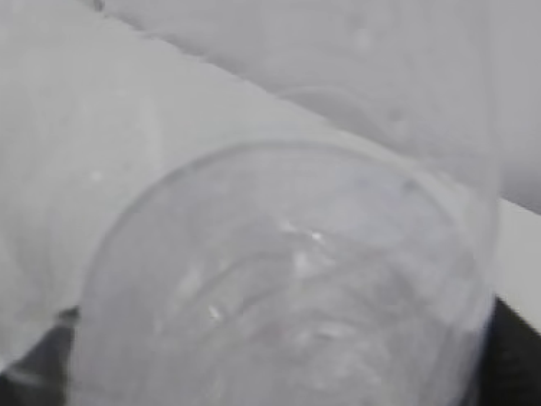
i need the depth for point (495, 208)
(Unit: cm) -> Around 36.1 centimeters.
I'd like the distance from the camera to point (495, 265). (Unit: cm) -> Around 33.2 centimeters.
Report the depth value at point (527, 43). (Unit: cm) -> Around 32.1 centimeters.
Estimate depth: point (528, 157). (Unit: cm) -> Around 35.7 centimeters.
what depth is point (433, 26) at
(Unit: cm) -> Around 34.5 centimeters.
